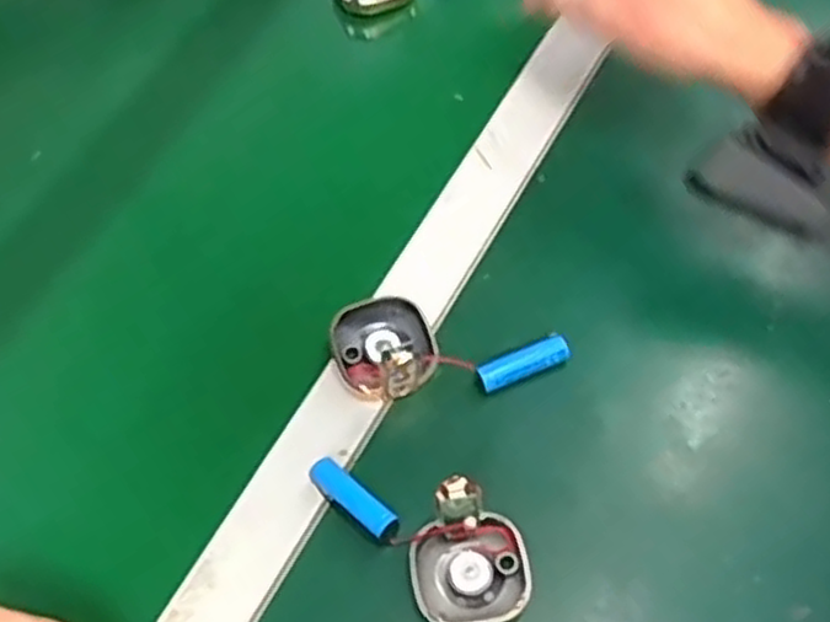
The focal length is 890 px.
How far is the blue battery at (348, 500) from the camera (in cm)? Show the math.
Edges: (313, 465), (395, 537)
Physical size ≈ 5.4 cm
Size in the image = √((395 − 313)² + (537 − 465)²) = 109 px
Depth = focal length × physical size / size in the image = 890 × 5.4 / 109 = 44.1 cm
